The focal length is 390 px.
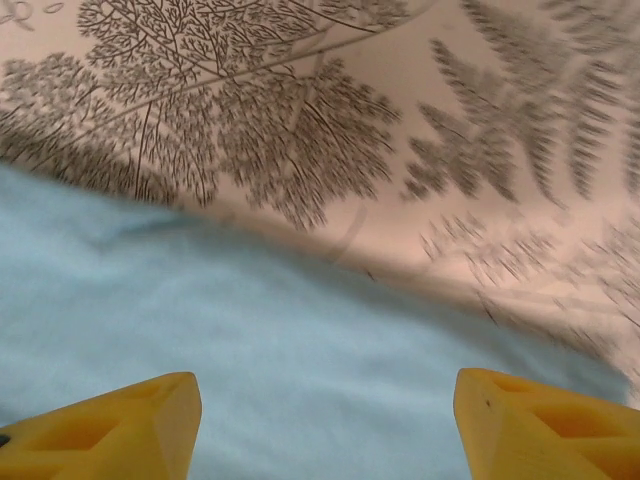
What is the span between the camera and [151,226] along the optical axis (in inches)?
5.52

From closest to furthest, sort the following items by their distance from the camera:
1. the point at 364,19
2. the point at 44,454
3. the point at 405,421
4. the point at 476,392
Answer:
the point at 44,454 → the point at 476,392 → the point at 364,19 → the point at 405,421

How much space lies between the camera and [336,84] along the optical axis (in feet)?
0.434

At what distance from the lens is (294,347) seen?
14.7 cm

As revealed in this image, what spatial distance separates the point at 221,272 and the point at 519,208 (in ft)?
0.359

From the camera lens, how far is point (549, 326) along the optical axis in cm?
14.5

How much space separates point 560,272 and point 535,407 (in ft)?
0.288

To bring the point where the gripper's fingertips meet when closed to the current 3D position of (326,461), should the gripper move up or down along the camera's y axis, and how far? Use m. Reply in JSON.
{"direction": "down", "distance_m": 0.053}

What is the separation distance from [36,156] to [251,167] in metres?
0.077

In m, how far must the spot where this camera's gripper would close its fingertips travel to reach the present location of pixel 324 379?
0.058

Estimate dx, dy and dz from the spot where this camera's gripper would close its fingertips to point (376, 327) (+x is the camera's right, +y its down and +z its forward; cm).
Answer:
(1.9, -0.3, 5.2)

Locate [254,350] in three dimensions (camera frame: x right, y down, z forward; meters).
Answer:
(-0.026, 0.042, 0.147)

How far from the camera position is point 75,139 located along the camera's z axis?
0.446ft

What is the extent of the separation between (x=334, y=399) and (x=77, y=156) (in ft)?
0.425

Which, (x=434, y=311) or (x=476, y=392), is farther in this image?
(x=434, y=311)

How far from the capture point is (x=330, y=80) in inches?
5.20

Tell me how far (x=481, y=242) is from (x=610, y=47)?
7.7 cm

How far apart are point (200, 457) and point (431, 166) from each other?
143 mm

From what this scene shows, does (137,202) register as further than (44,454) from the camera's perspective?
Yes

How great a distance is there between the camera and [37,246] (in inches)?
5.58

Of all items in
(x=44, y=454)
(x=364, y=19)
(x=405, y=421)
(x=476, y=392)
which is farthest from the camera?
(x=405, y=421)

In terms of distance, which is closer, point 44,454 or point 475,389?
point 44,454

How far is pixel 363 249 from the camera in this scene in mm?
141

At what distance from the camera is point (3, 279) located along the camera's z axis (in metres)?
0.144

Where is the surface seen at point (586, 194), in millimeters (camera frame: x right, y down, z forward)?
(93, -16, 137)

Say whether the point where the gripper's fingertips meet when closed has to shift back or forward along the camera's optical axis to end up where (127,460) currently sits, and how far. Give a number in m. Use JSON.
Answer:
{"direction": "back", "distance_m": 0.032}

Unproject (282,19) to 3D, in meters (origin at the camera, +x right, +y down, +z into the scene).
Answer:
(-0.013, -0.073, 0.129)
